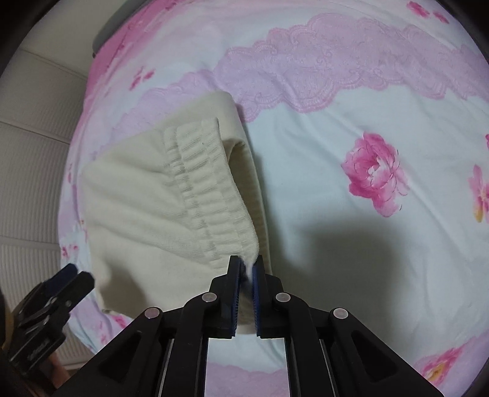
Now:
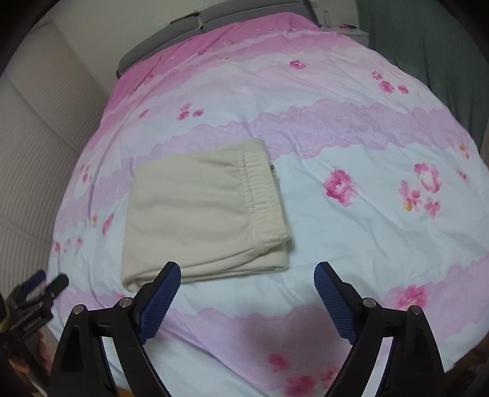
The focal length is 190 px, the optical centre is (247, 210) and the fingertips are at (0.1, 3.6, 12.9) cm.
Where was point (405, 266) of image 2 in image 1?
[451, 326]
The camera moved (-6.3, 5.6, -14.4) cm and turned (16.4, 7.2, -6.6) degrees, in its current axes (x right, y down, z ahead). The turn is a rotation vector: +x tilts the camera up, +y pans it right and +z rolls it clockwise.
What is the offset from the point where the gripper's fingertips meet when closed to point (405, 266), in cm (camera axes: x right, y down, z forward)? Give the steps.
In image 1: (451, 326)
Lens distortion: too large to triangulate
Depth ≈ 19.4 cm
Right of the camera ≈ 23.0 cm
Down from the camera ≈ 8.2 cm
Offset = (right, down, depth) - fingertips = (23.0, 8.2, 19.4) - (0.1, 3.6, 12.9) = (22.9, 4.6, 6.5) cm
Between the fingers? no
